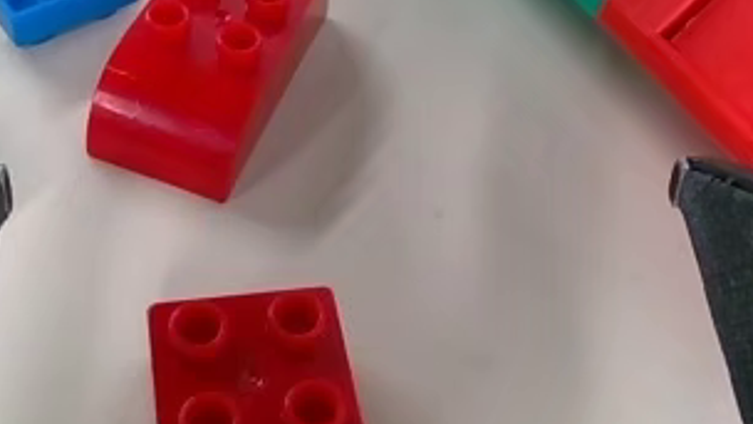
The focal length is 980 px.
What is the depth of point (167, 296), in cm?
18.3
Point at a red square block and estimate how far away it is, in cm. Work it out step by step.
Location: (258, 402)
Edges: (157, 418), (356, 398)
Apparent span = √((356 − 157)² + (418 − 398)²) = 200 px
Real span ≈ 3.0 cm
Depth = focal length × real span ÷ apparent span = 980 × 3.0 ÷ 200 = 14.7 cm
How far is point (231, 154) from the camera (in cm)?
18.7
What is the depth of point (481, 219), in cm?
20.2
